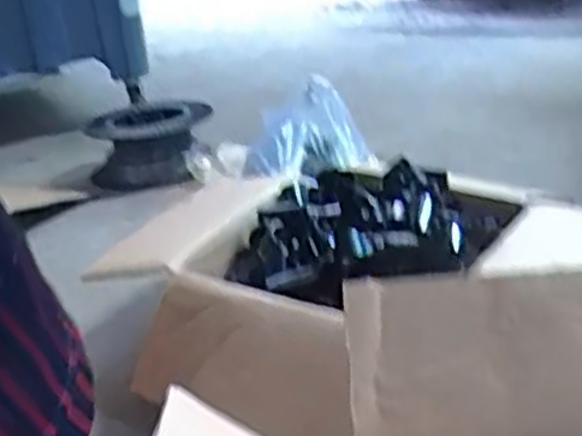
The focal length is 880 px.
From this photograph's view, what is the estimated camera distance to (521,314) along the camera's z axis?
0.60 metres

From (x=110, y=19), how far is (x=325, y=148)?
89.7cm

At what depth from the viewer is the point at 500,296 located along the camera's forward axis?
607 mm

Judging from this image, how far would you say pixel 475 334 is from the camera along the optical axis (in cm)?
60.1

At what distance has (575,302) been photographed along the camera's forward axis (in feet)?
1.95

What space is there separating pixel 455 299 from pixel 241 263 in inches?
17.42

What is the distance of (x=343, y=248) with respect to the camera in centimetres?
92.7

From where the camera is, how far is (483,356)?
0.60 m

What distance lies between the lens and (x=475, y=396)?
0.59m

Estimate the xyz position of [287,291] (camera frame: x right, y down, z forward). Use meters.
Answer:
(-0.003, 0.073, 0.871)

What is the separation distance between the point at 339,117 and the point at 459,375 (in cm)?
91.5

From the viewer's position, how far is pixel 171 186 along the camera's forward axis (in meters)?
1.67

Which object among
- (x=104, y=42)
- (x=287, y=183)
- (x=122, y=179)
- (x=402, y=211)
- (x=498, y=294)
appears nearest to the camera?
(x=498, y=294)

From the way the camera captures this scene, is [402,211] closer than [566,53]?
Yes

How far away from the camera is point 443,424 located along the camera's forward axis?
0.60m

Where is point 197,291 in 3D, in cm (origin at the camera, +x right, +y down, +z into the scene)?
(-9.4, 7.4, 88.8)

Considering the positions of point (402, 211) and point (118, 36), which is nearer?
point (402, 211)

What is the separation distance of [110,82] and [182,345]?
1.44m

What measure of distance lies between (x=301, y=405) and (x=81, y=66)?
1572 mm

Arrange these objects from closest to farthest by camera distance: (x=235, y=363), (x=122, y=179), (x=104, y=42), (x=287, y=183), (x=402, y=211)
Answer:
1. (x=235, y=363)
2. (x=402, y=211)
3. (x=287, y=183)
4. (x=122, y=179)
5. (x=104, y=42)

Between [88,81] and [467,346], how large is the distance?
5.736 feet

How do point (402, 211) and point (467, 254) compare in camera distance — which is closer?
point (467, 254)

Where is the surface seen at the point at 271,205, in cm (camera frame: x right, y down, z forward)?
(-2.5, -1.5, 110.7)
